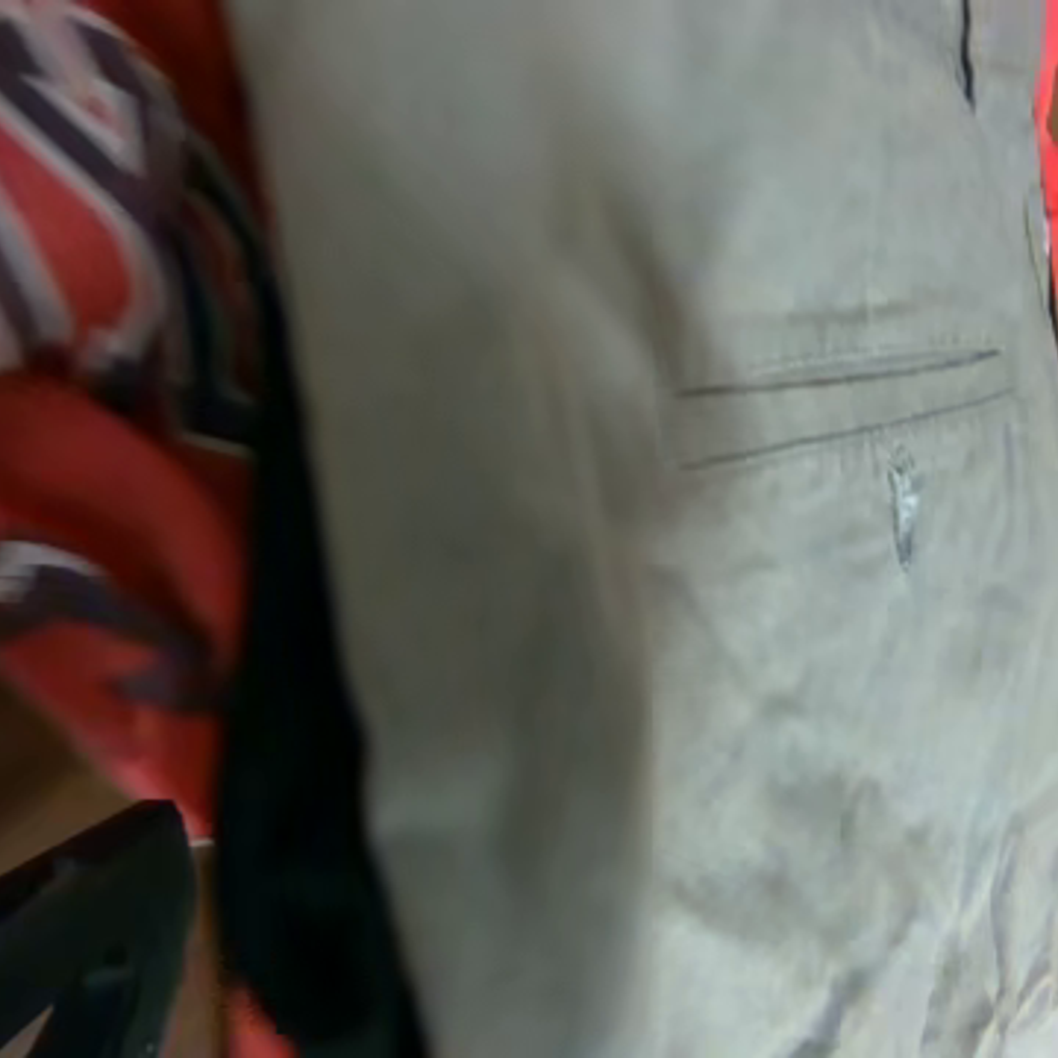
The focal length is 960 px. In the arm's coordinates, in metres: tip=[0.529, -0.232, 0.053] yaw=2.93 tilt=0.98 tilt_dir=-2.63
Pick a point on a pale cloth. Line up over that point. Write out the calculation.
Pale cloth: pixel (674, 348)
Where the gripper would land: (570, 860)
Offset right in the picture ~ 0.025 m
Offset up in the picture ~ 0.066 m
Picture right, in the arm's axes = (cos(yaw), sin(yaw)) = (cos(2.93), sin(2.93)) = (-0.978, 0.210)
Picture up, in the arm's axes = (-sin(yaw), cos(yaw)) = (-0.210, -0.978)
Move = offset right * picture right + offset up * picture up = 0.025 * (-0.978, 0.210) + 0.066 * (-0.210, -0.978) = (-0.038, -0.059) m
Target = tip + move = (0.529, -0.232) + (-0.038, -0.059) = (0.491, -0.291) m
Distance to move = sqrt((-0.038)**2 + (-0.059)**2) = 0.070 m
Already lined up (within 0.02 m)? 0.070 >= 0.02, so no
